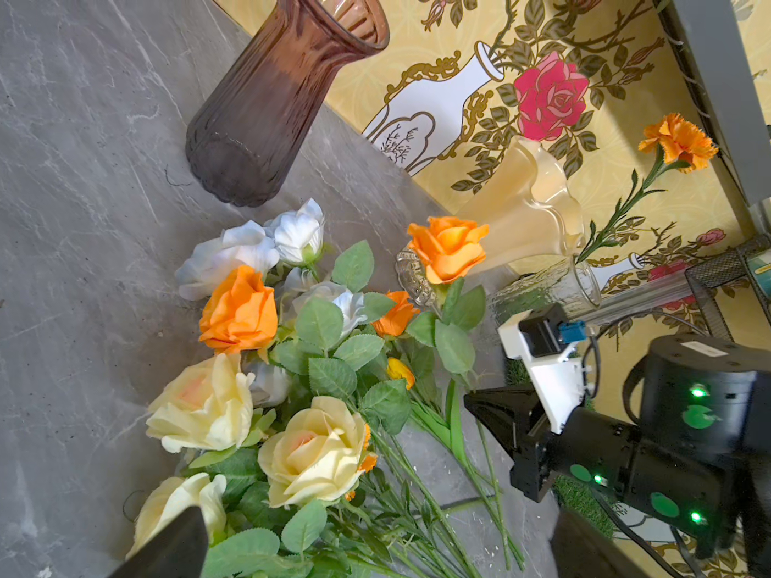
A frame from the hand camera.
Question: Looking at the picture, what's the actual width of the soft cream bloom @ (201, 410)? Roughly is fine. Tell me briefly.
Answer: 7 centimeters, roughly.

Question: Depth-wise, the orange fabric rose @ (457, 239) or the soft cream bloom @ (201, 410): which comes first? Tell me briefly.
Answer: The soft cream bloom is closest.

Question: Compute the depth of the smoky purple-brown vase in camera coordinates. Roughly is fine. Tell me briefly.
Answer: About 33 centimeters.

